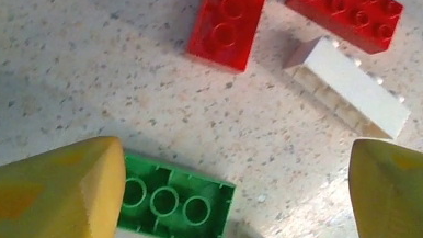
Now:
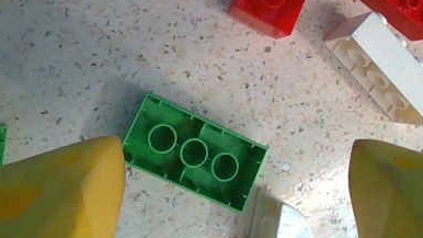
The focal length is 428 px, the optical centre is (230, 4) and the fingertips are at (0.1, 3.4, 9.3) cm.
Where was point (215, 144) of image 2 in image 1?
[186, 188]
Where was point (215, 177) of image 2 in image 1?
[188, 222]
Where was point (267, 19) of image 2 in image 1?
[222, 58]
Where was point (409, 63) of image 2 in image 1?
[363, 81]
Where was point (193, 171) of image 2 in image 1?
[167, 219]
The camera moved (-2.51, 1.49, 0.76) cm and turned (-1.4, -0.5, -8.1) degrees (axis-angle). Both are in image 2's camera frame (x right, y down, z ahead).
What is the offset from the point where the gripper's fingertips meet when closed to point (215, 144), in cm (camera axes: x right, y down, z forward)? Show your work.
In image 1: (186, 188)
Lens distortion: small
Corrected for the turn = (186, 188) rotated by (1.4, 0.5, 8.1) degrees = (166, 168)
Parallax in x = 166 − 215 = -49 px
Pixels from centre = 166 − 230 = -64 px
Depth = (focal length × move right − pixels from centre × move ahead) ÷ parallax = (428 × (-2.51) − (-64) × 0.76) ÷ (-49) = (-1074.28 − (-48.64)) ÷ (-49) = -1025.64 ÷ (-49) = 20.9 cm
Right of the camera = (x − centre x) × depth ÷ focal length = (215 − 230) × 20.9 ÷ 428 = -0.7 cm
Down from the camera = (y − centre y) × depth ÷ focal length = (144 − 4) × 20.9 ÷ 428 = 6.8 cm
From the fingertips = (right, down, depth) − fingertips = (-0.7, 6.8, 20.9) − (0.1, 3.4, 9.3) = (-0.8, 3.4, 11.6) cm
Would closing now pinch that exact spot? no
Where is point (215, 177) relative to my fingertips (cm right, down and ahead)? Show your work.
In image 1: (188, 222)
Lens distortion: small
Corrected for the turn = (188, 222) rotated by (1.4, 0.5, 8.1) degrees = (163, 201)
Parallax in x = 163 − 215 = -52 px
Pixels from centre = 163 − 230 = -67 px
Depth = (focal length × move right − pixels from centre × move ahead) ÷ parallax = (428 × (-2.51) − (-67) × 0.76) ÷ (-52) = (-1074.28 − (-50.92)) ÷ (-52) = -1023.36 ÷ (-52) = 19.7 cm
Right of the camera = (x − centre x) × depth ÷ focal length = (215 − 230) × 19.7 ÷ 428 = -0.7 cm
Down from the camera = (y − centre y) × depth ÷ focal length = (177 − 4) × 19.7 ÷ 428 = 8.0 cm
From the fingertips = (right, down, depth) − fingertips = (-0.7, 8.0, 19.7) − (0.1, 3.4, 9.3) = (-0.8, 4.6, 10.4) cm
Would closing now pinch that exact spot? no
